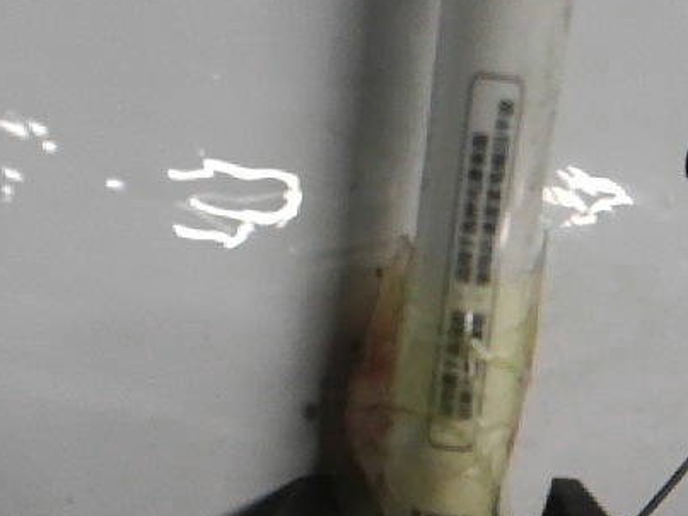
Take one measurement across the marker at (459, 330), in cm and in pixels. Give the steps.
Actual span: about 1.6 cm
Edges: (398, 321), (533, 341)
Apparent span = sqrt((533 - 398)^2 + (341 - 321)^2) = 136 px
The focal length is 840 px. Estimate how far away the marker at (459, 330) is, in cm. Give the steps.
Depth = focal length * actual span / apparent span = 840 * 1.6 / 136 = 9.9 cm
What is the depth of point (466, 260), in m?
0.090
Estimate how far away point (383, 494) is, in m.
0.100
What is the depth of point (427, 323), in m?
0.092
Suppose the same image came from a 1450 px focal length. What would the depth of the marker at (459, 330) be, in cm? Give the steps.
Depth = focal length * actual span / apparent span = 1450 * 1.6 / 136 = 17.1 cm
